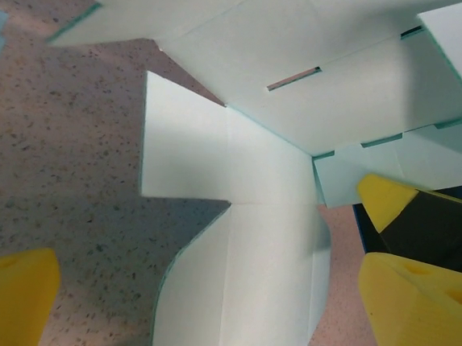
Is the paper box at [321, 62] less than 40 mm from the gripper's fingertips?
No
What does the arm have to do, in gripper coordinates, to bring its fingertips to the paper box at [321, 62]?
39 mm right, then 51 mm up, then 44 mm forward
